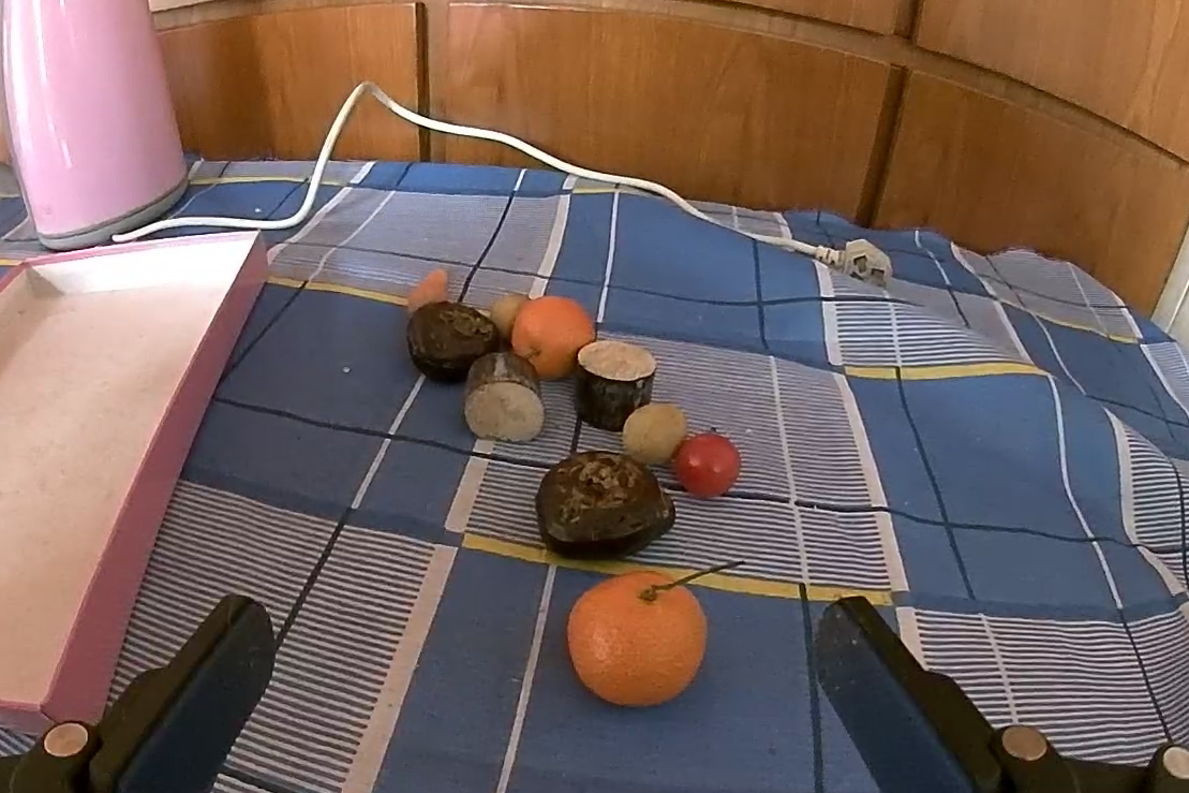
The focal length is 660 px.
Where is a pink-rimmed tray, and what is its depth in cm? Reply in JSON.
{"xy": [18, 475], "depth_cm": 21.8}
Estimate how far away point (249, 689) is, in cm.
9.0
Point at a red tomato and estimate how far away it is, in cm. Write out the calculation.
Pixel: (703, 460)
Opposite edges: (672, 464), (740, 464)
Size in pixels = 740 - 672 = 68 px
Physical size ≈ 2.6 cm
Distance from the camera = focal length · physical size / size in pixels = 660 · 2.6 / 68 = 25.2 cm
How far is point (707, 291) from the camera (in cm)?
37.3
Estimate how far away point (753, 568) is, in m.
0.222
